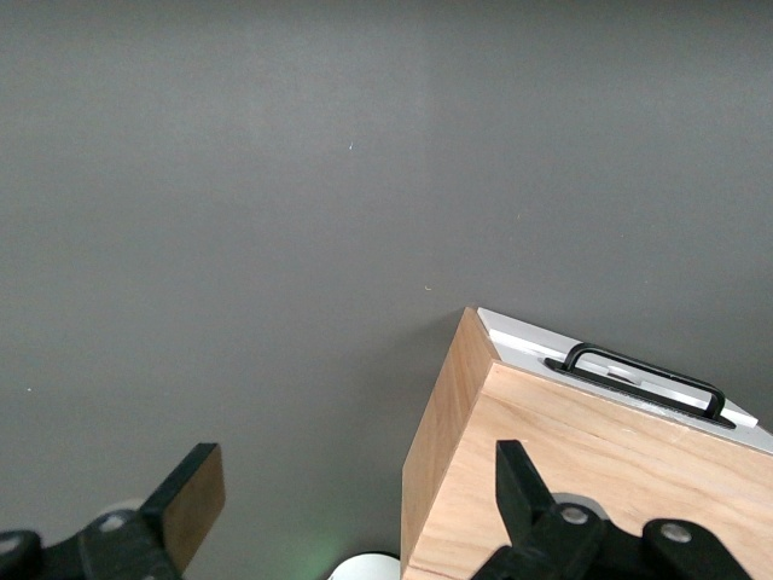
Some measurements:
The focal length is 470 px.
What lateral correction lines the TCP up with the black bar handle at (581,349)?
0.200m to the right

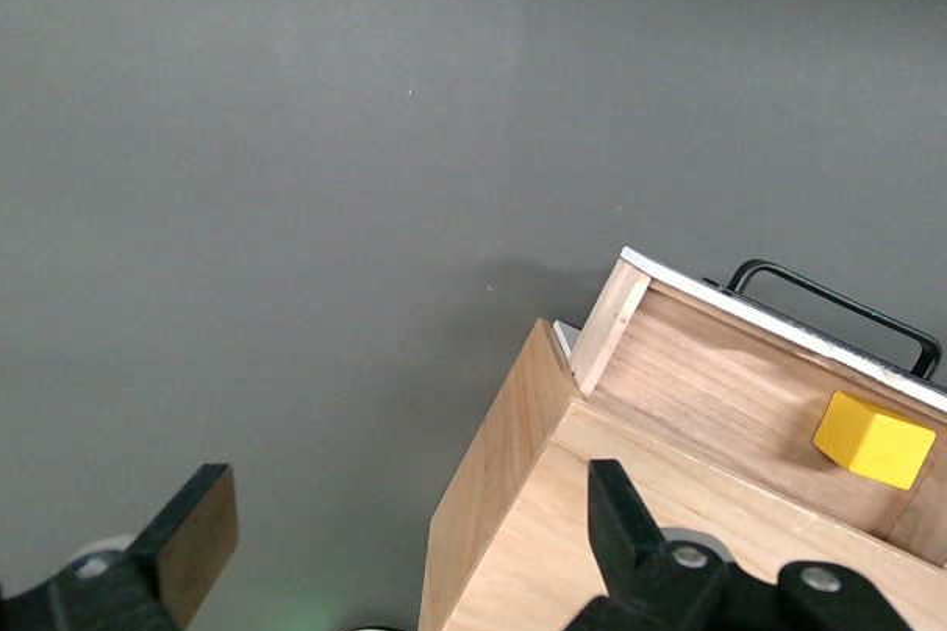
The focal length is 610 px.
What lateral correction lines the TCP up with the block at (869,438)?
0.314m to the right

